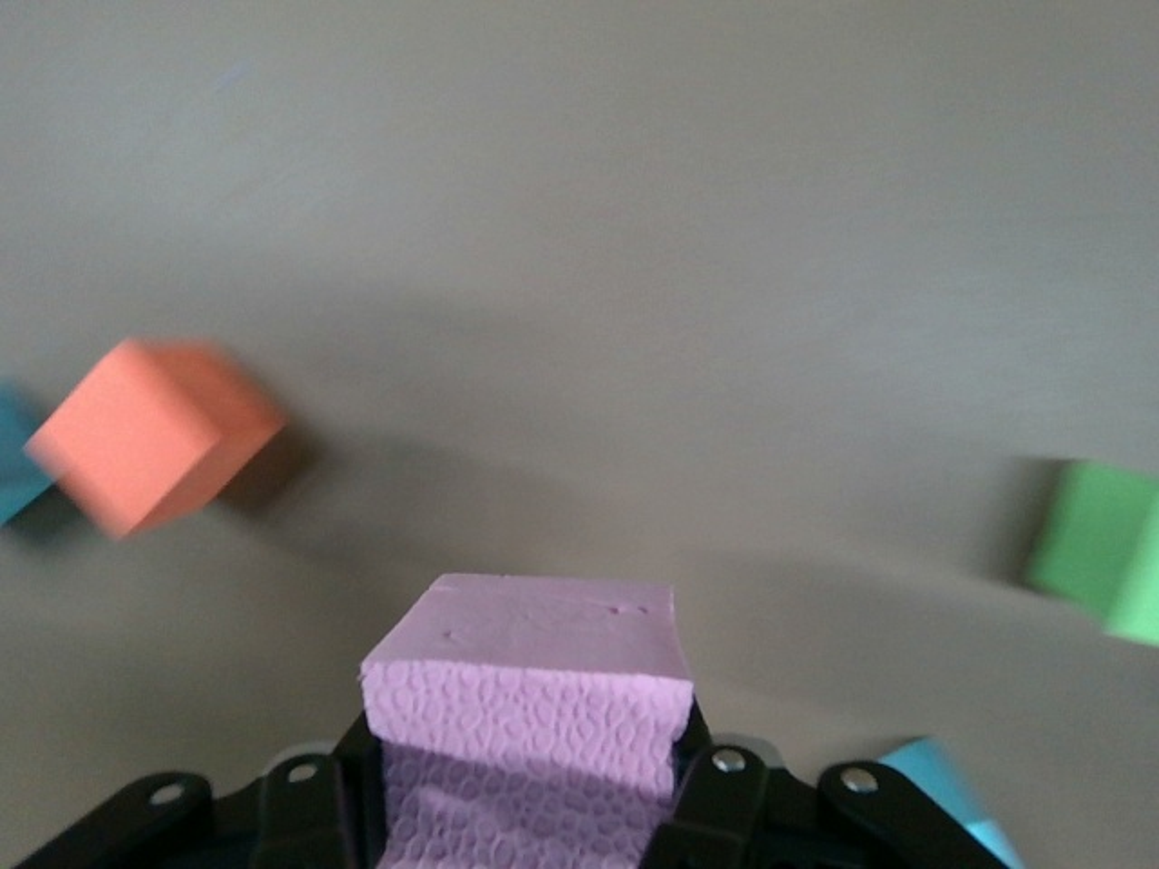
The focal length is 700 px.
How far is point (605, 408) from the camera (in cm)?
34.0
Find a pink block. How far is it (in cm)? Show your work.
Location: (529, 701)
Opposite edges: (370, 721), (685, 721)
Span in pixels = 685 - 370 = 315 px
Actual span ≈ 5.5 cm
Distance = focal length × actual span / span in pixels = 700 × 5.5 / 315 = 12.2 cm
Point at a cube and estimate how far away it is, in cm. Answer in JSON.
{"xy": [163, 424], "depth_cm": 29.7}
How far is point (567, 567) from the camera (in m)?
0.35
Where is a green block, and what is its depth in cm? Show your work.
Location: (1096, 556)
Opposite edges: (1094, 464), (1094, 614)
Span in pixels = 614 - 464 = 150 px
Actual span ≈ 6.8 cm
Distance = focal length × actual span / span in pixels = 700 × 6.8 / 150 = 31.7 cm
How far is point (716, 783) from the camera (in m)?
0.11
